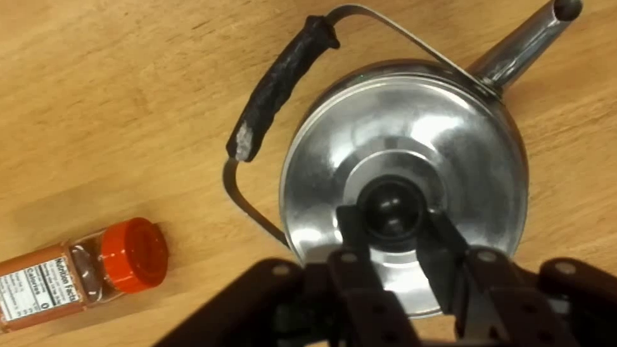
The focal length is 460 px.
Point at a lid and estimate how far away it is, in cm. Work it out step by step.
Pixel: (132, 242)
Opposite edges: (125, 221), (145, 289)
Size in the image = sqrt((145 - 125)**2 + (289 - 221)**2) = 71 px
Actual size ~ 4.1 cm
Distance from the camera = focal length * actual size / size in the image = 460 * 4.1 / 71 = 26.6 cm
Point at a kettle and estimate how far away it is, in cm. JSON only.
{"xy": [408, 136], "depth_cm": 17.2}
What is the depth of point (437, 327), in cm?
28.5
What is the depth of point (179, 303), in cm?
30.5
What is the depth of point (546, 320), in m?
0.095
